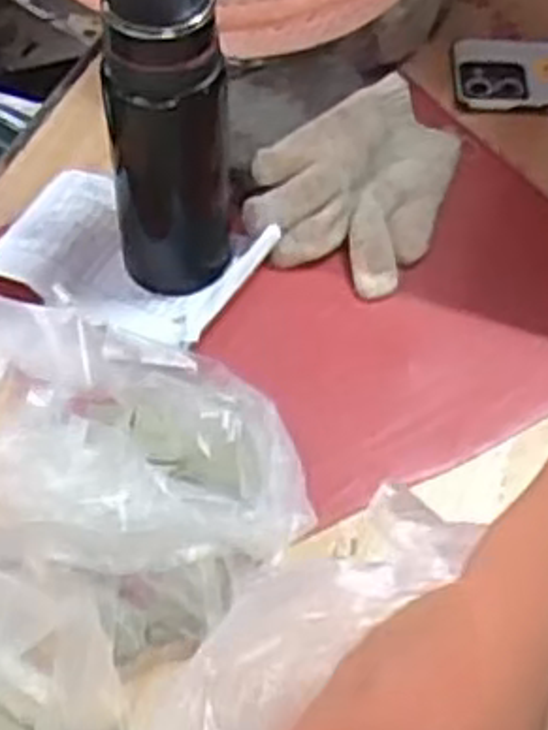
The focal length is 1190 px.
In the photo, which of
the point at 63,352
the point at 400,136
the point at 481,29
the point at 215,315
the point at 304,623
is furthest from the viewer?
the point at 481,29

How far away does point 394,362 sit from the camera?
2.535ft

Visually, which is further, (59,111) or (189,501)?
(59,111)

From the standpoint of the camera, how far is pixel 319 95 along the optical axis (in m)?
0.861

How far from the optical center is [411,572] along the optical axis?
1.382ft

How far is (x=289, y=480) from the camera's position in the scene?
0.663 m

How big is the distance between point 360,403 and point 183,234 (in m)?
0.186

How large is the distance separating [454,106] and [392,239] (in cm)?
15.8

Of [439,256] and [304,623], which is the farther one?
[439,256]

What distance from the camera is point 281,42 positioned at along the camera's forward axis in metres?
0.760

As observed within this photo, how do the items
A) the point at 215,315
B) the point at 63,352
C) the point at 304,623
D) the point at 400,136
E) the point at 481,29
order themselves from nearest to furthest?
the point at 304,623 → the point at 63,352 → the point at 215,315 → the point at 400,136 → the point at 481,29

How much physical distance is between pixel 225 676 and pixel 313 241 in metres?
0.432

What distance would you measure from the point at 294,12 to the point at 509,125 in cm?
28.4

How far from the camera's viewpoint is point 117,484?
0.588 metres

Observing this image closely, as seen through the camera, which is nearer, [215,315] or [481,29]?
[215,315]

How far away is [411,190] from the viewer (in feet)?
2.824

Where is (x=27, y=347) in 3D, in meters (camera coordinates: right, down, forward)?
(-0.122, -0.010, 0.591)

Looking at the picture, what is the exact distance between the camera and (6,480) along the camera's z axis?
0.580m

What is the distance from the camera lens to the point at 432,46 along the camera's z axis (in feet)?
3.154

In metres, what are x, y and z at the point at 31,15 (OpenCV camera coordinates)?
(-0.489, -0.701, 2.320)

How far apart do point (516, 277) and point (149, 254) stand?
25.5 cm

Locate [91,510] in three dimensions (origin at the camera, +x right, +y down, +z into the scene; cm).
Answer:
(-8.7, 6.8, 57.8)

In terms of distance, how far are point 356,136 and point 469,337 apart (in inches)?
6.85
